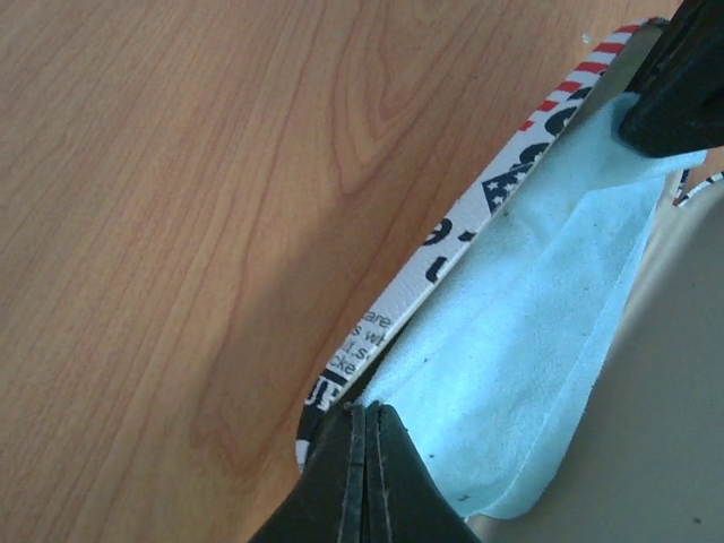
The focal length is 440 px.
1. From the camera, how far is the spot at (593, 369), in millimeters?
That's 124 mm.
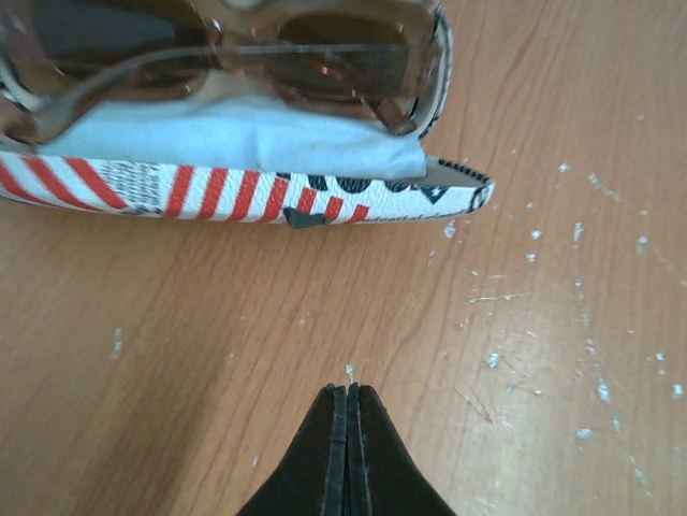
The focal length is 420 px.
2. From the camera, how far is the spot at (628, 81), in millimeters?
That's 248 mm.
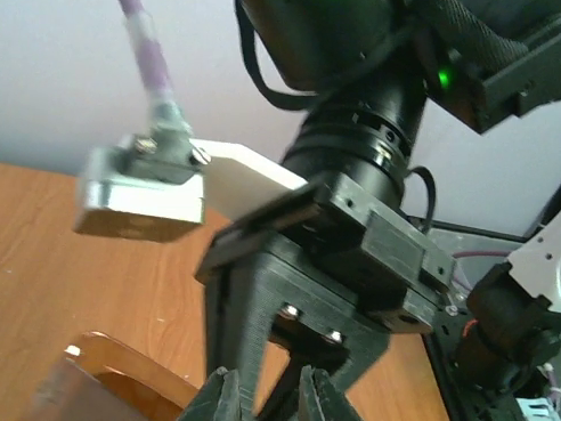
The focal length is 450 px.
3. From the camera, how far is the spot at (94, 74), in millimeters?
That's 612 mm.
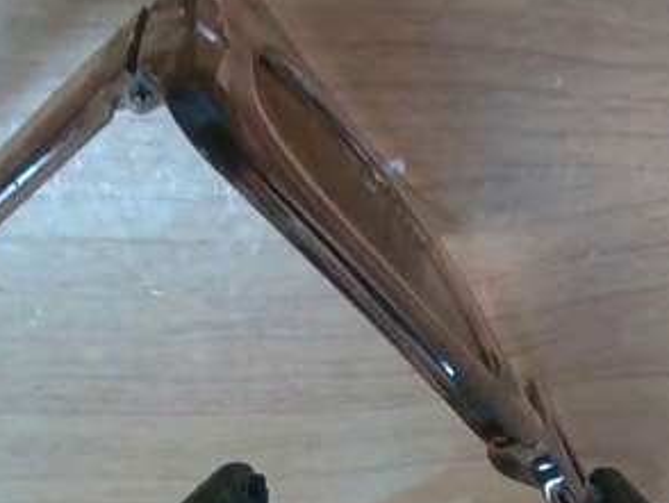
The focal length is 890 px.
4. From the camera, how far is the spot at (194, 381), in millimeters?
That's 151 mm.
